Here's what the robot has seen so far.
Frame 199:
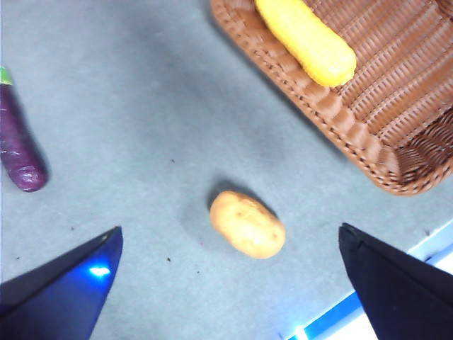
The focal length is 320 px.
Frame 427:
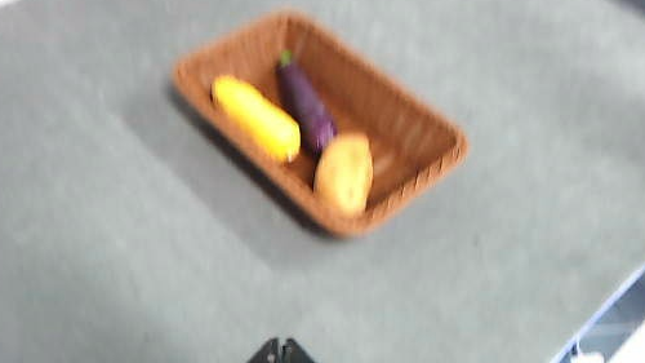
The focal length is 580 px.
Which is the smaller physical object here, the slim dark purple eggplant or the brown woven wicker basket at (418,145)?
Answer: The slim dark purple eggplant.
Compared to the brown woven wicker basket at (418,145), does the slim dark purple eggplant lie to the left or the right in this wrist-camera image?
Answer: Left.
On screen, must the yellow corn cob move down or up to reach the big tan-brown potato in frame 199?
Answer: Down.
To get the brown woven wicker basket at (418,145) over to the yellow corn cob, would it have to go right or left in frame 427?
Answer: Left.
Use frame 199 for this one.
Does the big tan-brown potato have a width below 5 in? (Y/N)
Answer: Y.
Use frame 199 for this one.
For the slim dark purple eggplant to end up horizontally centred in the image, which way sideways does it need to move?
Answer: Right.
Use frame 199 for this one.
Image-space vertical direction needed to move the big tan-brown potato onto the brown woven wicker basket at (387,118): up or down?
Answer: Up.
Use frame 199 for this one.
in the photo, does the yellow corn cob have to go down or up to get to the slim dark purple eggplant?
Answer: Down.
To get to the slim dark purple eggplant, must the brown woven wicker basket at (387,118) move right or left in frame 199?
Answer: Left.
